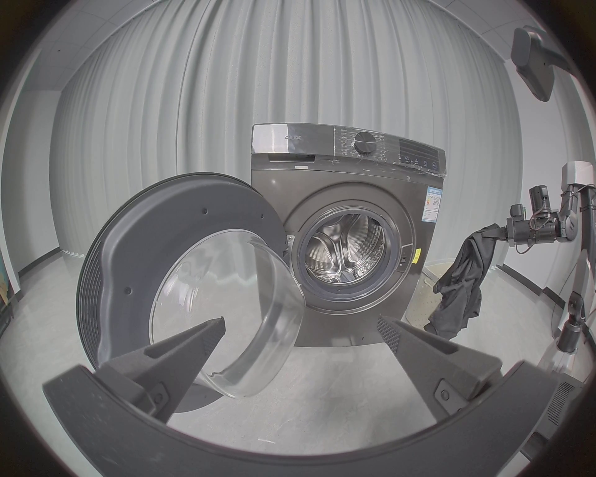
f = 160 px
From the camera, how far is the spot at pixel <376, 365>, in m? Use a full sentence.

As far as I can tell, the spot at pixel <376, 365> is 0.551 m from the camera.

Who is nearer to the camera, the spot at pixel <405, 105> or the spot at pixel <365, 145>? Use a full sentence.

Measured from the camera, the closer of the spot at pixel <405, 105> and the spot at pixel <365, 145> is the spot at pixel <365, 145>.

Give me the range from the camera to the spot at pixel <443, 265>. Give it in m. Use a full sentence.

The spot at pixel <443, 265> has a depth from the camera of 0.762 m.

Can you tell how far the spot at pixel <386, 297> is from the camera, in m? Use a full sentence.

The spot at pixel <386, 297> lies at roughly 0.543 m from the camera.

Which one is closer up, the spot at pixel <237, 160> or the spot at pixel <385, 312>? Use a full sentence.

Between the spot at pixel <237, 160> and the spot at pixel <385, 312>, the one that comes first in depth is the spot at pixel <385, 312>.

